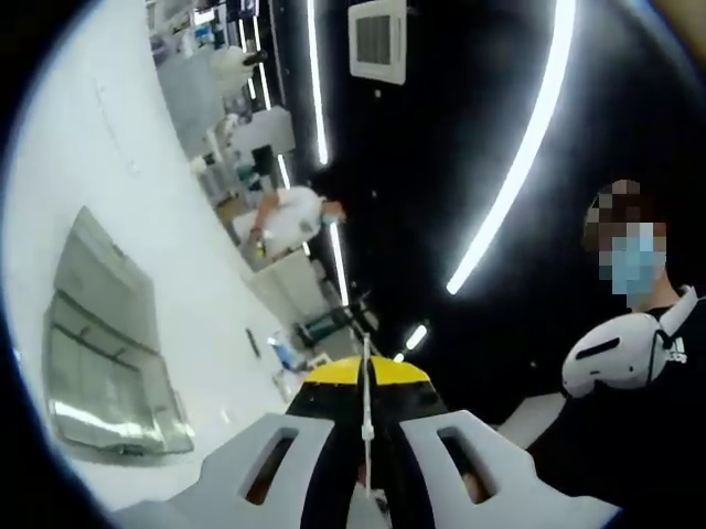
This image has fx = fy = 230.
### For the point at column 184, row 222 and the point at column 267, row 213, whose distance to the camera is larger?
point at column 267, row 213

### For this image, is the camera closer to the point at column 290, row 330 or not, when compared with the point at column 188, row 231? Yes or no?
no

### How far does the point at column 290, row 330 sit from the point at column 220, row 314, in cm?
124.0

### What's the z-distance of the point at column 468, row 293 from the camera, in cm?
294.2

